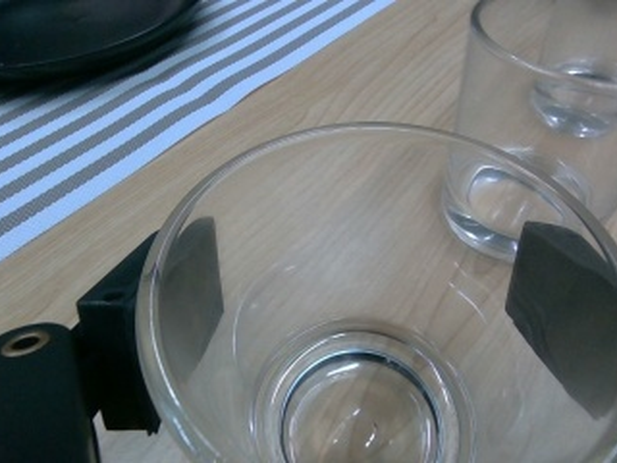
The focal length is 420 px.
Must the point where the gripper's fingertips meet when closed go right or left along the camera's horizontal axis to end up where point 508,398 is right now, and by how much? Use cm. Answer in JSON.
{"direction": "right", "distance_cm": 3.3}

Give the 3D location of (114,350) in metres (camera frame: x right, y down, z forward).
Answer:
(-0.031, 0.019, 0.069)

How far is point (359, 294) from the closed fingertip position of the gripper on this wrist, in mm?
20

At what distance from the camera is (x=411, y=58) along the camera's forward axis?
0.281m

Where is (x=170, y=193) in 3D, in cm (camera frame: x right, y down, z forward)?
(-6.8, -1.9, 21.0)

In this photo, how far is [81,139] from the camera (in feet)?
0.803

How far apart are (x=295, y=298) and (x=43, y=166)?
0.183 metres

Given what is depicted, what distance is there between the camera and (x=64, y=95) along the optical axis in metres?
0.277

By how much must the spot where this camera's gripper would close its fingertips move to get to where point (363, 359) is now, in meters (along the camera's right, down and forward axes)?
(0.002, 0.030, 0.010)

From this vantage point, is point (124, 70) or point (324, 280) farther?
point (124, 70)

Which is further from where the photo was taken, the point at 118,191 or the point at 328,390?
the point at 118,191

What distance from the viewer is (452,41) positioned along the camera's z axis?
29.3cm

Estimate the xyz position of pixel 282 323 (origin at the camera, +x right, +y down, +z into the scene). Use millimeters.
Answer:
(-8, 27, 126)

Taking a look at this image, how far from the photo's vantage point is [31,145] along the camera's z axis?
244 millimetres

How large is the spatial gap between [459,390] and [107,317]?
0.087 metres

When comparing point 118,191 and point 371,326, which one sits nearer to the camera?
point 371,326

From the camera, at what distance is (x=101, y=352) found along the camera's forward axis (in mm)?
69

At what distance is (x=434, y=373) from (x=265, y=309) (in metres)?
0.051

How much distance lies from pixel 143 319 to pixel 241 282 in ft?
0.140

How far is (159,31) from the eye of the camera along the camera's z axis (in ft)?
0.925

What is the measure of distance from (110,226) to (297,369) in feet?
0.408

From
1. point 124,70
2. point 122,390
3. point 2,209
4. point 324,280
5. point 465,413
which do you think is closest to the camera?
point 122,390

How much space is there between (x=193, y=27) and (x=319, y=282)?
285mm

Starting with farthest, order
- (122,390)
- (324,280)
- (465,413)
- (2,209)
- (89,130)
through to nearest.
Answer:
(89,130)
(2,209)
(324,280)
(465,413)
(122,390)

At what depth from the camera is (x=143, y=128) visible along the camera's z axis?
0.247 meters

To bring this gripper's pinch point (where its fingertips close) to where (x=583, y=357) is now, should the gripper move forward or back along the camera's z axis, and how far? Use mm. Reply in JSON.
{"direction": "back", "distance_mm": 37}

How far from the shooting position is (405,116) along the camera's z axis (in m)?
0.239
